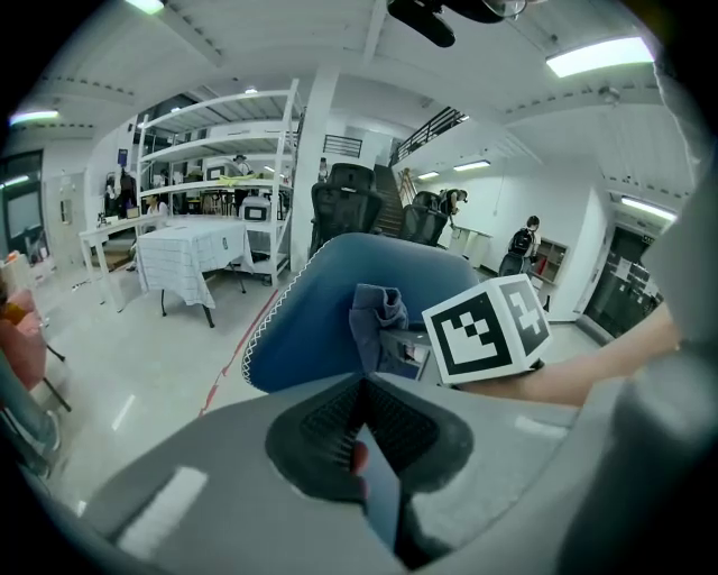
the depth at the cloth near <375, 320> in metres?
0.22 m
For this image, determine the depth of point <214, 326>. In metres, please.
0.97 m
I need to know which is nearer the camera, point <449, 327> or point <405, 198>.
Point <449, 327>
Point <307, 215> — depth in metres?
1.77 m
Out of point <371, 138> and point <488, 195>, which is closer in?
Point <488, 195>
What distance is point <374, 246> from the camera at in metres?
0.24 m
